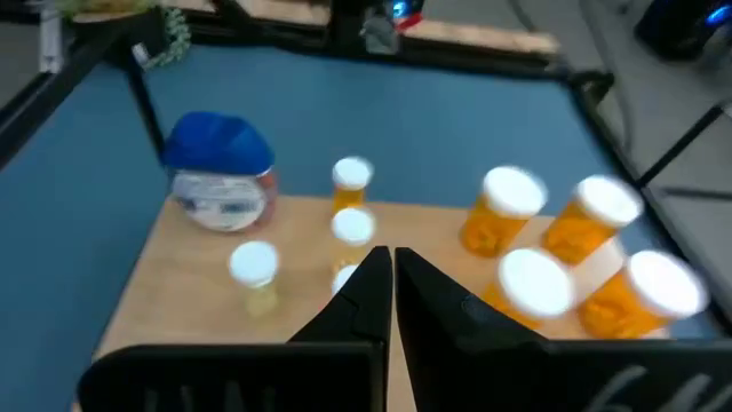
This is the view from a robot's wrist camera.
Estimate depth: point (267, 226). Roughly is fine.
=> Point (267, 226) sits about 30 cm away.
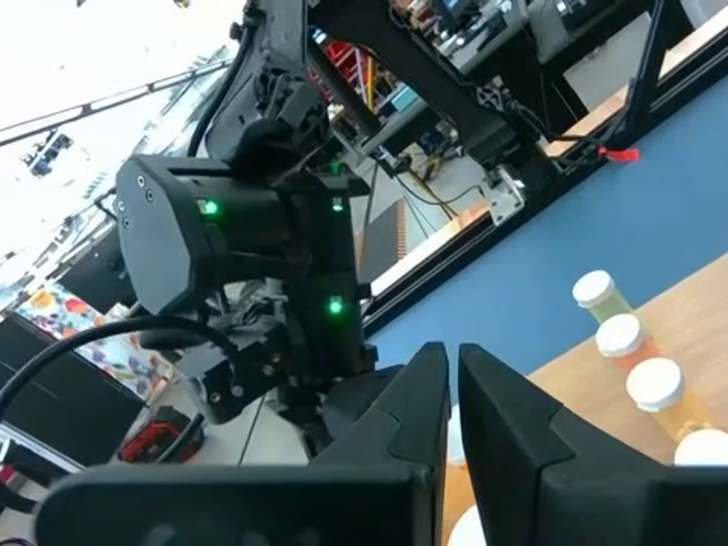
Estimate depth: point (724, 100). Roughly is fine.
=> Point (724, 100) sits about 51 cm away.
